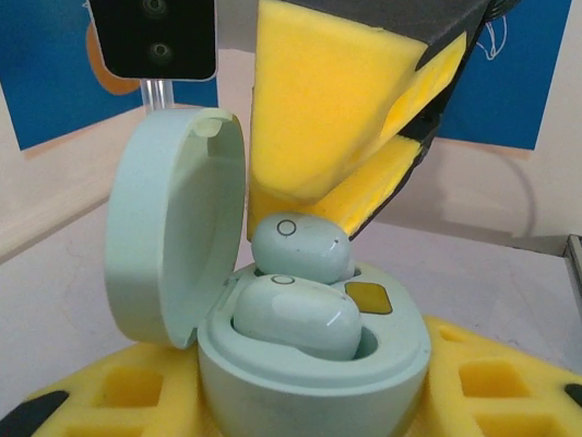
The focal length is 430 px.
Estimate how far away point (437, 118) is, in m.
0.143
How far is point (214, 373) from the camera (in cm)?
6.2
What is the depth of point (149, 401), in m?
0.069
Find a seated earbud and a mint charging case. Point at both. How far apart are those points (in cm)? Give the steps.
Seated earbud: at (306, 315), depth ≈ 6.5 cm
Mint charging case: at (194, 202), depth ≈ 8.6 cm
Offset in the image plane ≈ 2.8 cm
Depth offset = 8.6 − 6.5 = 2.1 cm
Total distance = √(offset in the image plane² + depth offset²) = √(2.8² + 2.1²) = 3.5 cm
